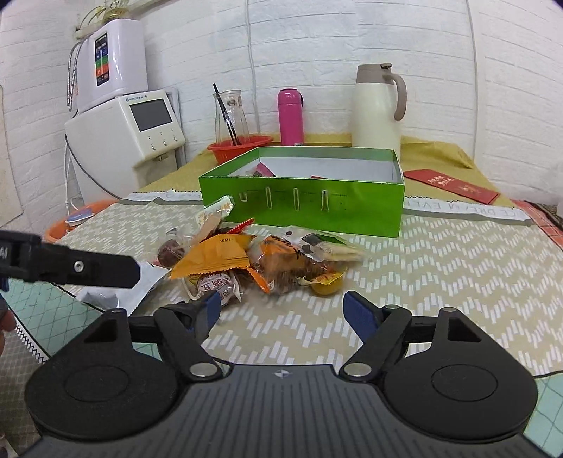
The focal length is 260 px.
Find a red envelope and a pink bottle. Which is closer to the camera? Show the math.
Red envelope: pixel (451, 185), depth ≈ 45.0 cm
Pink bottle: pixel (290, 116), depth ≈ 64.5 cm
Depths: 45.0 < 64.5
Answer: red envelope
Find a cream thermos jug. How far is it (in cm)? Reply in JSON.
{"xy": [378, 107], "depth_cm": 54.0}
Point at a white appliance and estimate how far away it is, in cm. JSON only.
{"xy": [130, 127], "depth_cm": 62.7}
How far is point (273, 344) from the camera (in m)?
0.185
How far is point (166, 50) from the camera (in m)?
0.711
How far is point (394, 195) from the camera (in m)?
0.275
